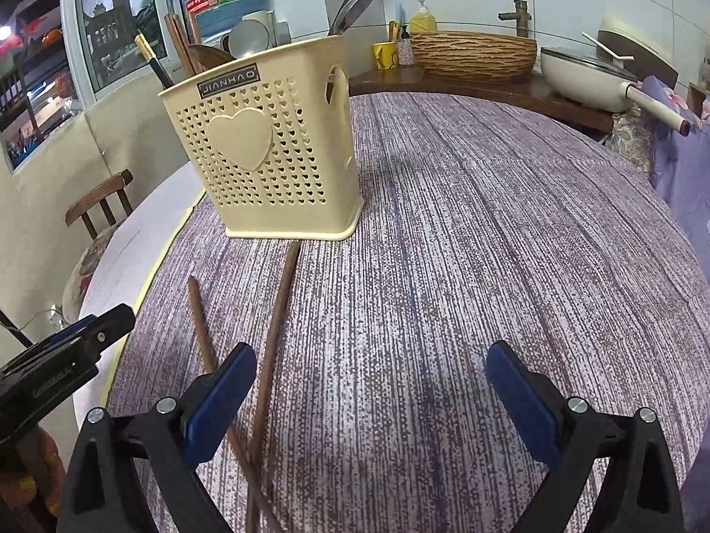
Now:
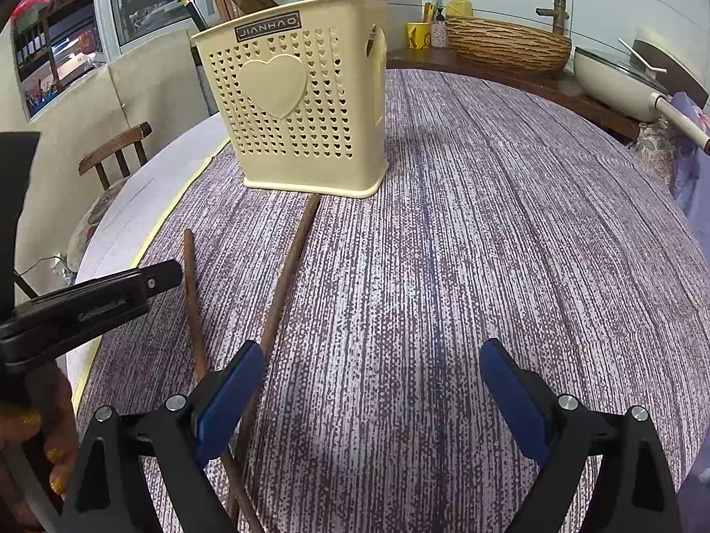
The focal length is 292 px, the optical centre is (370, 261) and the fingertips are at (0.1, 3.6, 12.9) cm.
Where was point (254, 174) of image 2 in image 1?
[234, 225]
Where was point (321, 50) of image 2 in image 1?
[282, 101]
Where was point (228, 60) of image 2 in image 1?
[195, 117]
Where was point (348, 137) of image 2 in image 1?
[319, 184]
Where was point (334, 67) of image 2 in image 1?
[297, 117]
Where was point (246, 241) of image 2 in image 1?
[233, 294]
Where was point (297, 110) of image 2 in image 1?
[267, 161]
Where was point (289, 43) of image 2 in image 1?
[251, 97]
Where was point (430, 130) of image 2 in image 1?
[403, 159]
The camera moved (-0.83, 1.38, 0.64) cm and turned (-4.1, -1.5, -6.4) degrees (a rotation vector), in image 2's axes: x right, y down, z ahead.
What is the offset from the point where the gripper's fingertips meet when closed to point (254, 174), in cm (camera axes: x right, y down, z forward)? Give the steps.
Match in image 1: (234, 225)
Lens distortion: too large to triangulate
Depth ≈ 24.2 cm
Right of the camera ≈ -10.6 cm
Down from the camera ≈ -7.9 cm
Offset = (right, down, depth) - fingertips = (-10.6, -7.9, 24.2) - (0.1, 3.6, 12.9) = (-10.7, -11.5, 11.3) cm
If I closed now, would that point be between the fingertips? no
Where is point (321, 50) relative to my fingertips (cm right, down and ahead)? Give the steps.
Match in image 1: (282, 101)
Lens distortion: too large to triangulate
Depth ≈ 14.2 cm
Right of the camera ≈ -3.0 cm
Down from the camera ≈ -12.9 cm
Offset = (right, down, depth) - fingertips = (-3.0, -12.9, 14.2) - (0.1, 3.6, 12.9) = (-3.1, -16.5, 1.3) cm
If I closed now, would that point be between the fingertips? no
